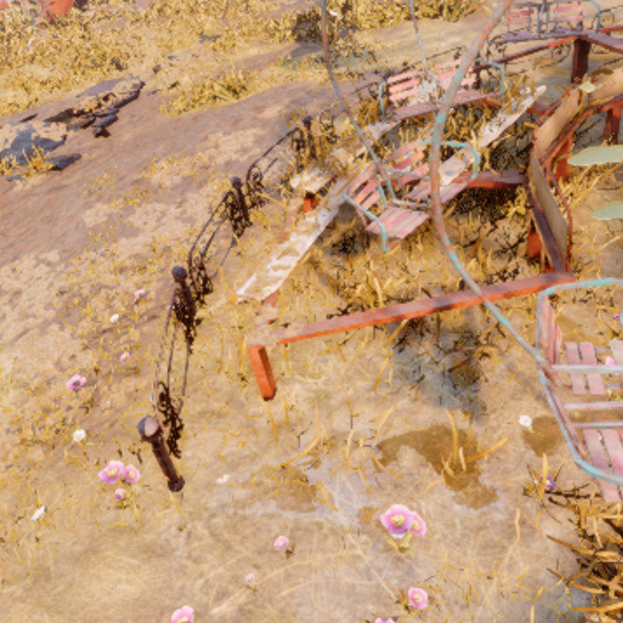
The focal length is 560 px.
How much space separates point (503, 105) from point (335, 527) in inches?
215

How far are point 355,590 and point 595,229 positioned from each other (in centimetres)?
451

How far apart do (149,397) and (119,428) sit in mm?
405

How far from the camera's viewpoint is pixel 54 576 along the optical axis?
4194mm

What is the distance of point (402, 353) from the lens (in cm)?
536

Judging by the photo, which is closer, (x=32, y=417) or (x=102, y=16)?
(x=32, y=417)

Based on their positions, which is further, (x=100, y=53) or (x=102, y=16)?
(x=102, y=16)

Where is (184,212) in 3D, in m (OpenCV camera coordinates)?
(-1.94, -1.52, 8.19)

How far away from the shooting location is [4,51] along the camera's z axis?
2115 centimetres

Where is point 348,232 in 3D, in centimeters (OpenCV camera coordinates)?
(45, -104, 714)

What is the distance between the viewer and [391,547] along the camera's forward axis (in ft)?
13.2

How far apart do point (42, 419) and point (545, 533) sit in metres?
4.35

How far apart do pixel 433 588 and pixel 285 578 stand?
96 cm

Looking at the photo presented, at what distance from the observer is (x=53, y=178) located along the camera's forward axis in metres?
11.1

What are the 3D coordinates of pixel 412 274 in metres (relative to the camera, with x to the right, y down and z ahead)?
(1.09, -0.44, 6.24)

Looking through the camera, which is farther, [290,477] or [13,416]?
[13,416]

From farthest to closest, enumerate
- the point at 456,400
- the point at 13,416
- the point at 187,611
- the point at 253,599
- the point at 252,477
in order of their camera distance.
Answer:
the point at 13,416 → the point at 456,400 → the point at 252,477 → the point at 253,599 → the point at 187,611

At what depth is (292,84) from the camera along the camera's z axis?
12477 mm

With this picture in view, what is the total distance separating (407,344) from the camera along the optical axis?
5.29 m

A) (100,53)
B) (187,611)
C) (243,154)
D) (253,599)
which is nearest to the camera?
(187,611)

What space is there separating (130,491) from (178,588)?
900mm

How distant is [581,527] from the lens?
3864 millimetres

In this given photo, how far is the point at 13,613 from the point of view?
13.2 feet
